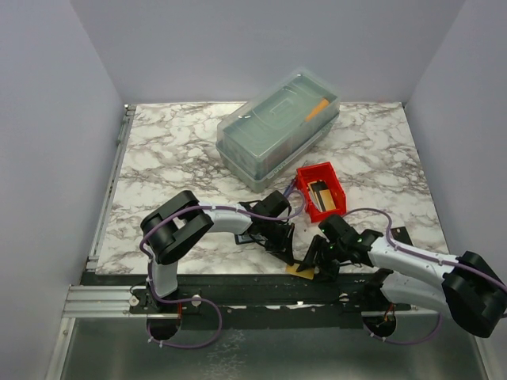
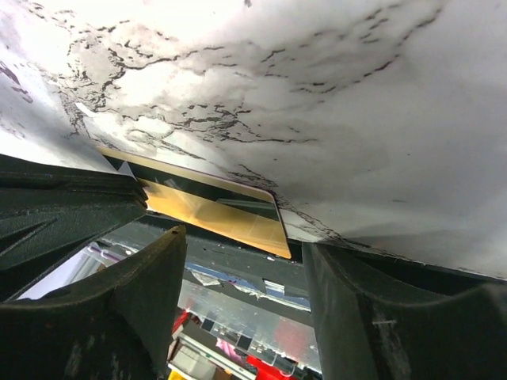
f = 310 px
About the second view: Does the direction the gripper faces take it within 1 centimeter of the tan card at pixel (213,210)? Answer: no
